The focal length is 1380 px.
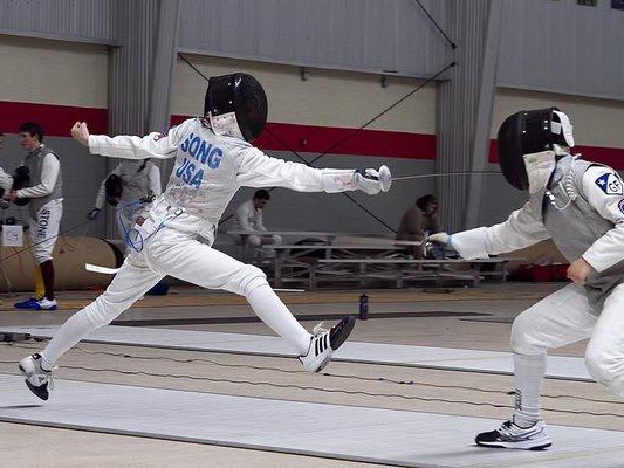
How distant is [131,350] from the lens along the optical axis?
9.45m

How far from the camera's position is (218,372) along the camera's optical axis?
8.15 meters

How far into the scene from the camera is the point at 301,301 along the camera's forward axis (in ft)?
51.5

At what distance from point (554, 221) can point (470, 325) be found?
710 centimetres

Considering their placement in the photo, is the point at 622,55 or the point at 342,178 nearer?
the point at 342,178

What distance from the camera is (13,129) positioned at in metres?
17.2

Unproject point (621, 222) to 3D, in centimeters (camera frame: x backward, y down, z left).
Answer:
(-505, -4, -113)

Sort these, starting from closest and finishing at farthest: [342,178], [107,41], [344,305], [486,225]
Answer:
[342,178] → [344,305] → [107,41] → [486,225]

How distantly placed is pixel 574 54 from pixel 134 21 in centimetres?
857

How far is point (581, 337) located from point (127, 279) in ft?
7.51

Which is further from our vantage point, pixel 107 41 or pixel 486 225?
pixel 486 225

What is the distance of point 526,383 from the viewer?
5.40 metres

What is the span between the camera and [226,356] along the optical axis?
914 centimetres

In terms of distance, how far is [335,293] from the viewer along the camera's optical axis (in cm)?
1763

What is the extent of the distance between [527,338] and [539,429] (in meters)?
0.41

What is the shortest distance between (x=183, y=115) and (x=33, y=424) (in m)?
13.1

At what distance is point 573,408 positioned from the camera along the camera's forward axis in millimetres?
6785

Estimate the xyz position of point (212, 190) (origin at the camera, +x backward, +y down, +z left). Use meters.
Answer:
(-6.57, -0.21, 0.47)

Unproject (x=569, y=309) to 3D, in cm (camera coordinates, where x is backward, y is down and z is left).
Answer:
(-529, 29, -98)

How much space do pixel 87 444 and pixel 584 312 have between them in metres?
2.00

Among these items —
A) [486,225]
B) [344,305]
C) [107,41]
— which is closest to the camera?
[344,305]

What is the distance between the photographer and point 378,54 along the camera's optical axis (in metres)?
20.8

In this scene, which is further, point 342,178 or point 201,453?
point 342,178
